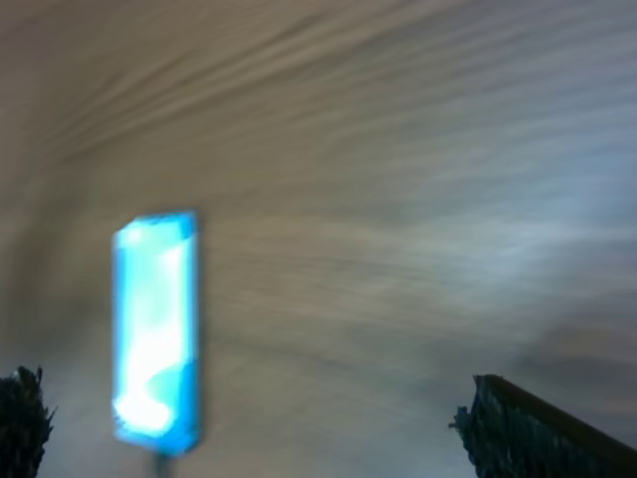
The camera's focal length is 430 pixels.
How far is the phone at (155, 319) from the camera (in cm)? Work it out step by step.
Real size ≈ 16.5 cm
Opposite edges: (155, 215), (155, 450)
Apparent size = 450 - 215 = 235 px
Depth = focal length · real size / apparent size = 430 · 16.5 / 235 = 30.2 cm
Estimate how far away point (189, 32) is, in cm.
31.3
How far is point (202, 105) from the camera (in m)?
0.301
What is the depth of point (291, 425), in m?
0.248
